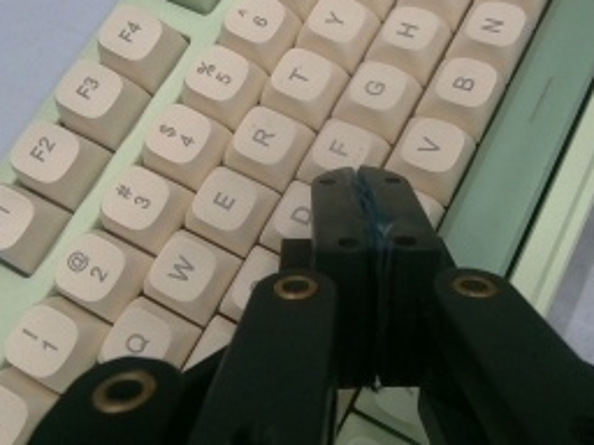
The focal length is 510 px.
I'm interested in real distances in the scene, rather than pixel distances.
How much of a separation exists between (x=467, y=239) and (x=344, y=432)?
4.9cm

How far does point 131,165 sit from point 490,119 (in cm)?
8.8

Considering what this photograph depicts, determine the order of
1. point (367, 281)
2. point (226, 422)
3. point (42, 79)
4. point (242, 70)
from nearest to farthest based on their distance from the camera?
point (226, 422) → point (367, 281) → point (242, 70) → point (42, 79)

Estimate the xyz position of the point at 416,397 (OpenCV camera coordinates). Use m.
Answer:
(0.023, 0.034, 0.095)

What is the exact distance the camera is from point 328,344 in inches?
2.56

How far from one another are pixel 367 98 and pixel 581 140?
5.3 centimetres

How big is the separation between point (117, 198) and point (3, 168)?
3.6 centimetres

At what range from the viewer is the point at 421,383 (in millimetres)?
86

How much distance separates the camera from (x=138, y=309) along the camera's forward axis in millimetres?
115

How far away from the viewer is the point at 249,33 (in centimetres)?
13.3

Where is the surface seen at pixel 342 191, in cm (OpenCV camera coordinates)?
(0.9, -0.6, 9.9)

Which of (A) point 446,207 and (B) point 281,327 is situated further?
(A) point 446,207

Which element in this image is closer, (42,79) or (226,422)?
(226,422)

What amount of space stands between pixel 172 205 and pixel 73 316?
0.03m

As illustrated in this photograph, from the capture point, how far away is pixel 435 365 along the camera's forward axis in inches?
3.12

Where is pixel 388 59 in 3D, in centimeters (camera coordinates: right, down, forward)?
(2.3, -4.1, 12.8)

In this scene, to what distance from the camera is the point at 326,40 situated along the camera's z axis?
13.1cm

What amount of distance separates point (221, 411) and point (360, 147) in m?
0.08

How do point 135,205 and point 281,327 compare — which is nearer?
point 281,327

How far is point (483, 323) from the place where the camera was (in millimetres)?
67

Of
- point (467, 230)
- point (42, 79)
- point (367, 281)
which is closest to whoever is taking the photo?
point (367, 281)

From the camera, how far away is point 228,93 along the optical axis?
0.421 feet

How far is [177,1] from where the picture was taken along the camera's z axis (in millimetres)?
148
